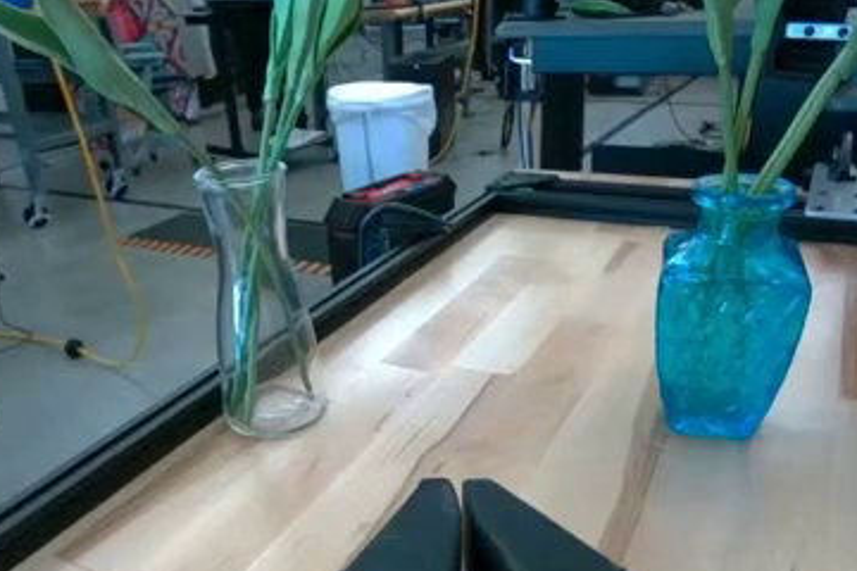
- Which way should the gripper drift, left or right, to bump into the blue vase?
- right
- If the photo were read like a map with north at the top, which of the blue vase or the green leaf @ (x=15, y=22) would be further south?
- the blue vase
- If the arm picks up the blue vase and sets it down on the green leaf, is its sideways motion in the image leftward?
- yes
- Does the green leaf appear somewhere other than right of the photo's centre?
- yes
